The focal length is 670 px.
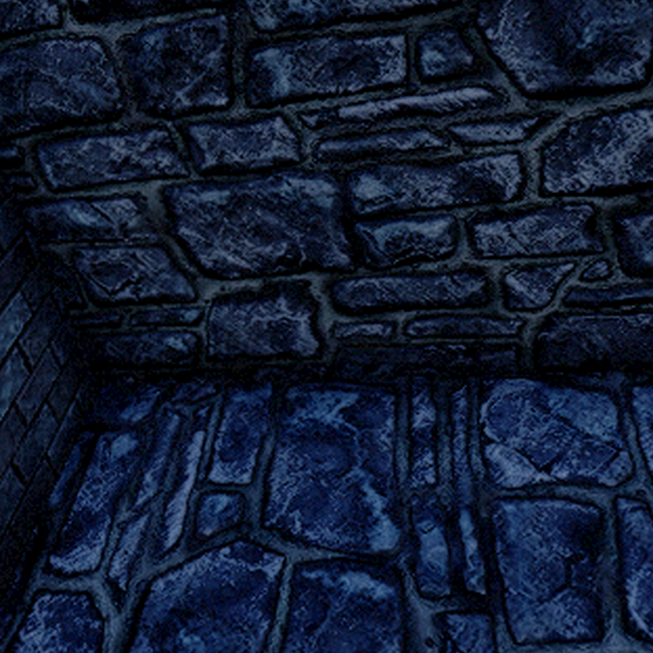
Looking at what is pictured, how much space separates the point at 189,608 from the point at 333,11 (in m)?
2.39

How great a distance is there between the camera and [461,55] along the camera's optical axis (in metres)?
2.45

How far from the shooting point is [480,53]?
2444 mm

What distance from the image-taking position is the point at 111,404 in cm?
373

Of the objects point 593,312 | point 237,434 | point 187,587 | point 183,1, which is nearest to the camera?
point 183,1

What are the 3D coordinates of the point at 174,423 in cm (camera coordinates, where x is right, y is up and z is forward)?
(-82, -49, 356)

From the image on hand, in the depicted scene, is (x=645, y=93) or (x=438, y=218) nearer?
(x=645, y=93)

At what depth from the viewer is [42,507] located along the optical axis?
325cm

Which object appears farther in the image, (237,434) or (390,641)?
(237,434)

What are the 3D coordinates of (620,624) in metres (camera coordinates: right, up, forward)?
(0.99, -1.00, 2.60)

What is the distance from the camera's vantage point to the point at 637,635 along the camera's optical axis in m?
2.57

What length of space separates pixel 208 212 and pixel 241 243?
222mm

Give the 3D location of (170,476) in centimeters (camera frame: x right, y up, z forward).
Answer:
(-77, -70, 331)

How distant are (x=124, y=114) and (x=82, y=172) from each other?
388mm

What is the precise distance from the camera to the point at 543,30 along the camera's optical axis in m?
2.38

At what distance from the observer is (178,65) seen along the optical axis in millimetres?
2537

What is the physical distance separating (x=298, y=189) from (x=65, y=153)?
1063mm

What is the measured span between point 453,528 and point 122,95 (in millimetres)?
2250

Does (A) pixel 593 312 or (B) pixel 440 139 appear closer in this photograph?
(B) pixel 440 139

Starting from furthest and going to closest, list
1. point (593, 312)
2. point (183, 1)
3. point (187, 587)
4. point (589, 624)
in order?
point (593, 312), point (187, 587), point (589, 624), point (183, 1)

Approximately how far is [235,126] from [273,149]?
0.19m

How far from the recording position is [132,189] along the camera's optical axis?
2945 millimetres

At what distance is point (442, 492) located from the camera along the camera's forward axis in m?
3.07
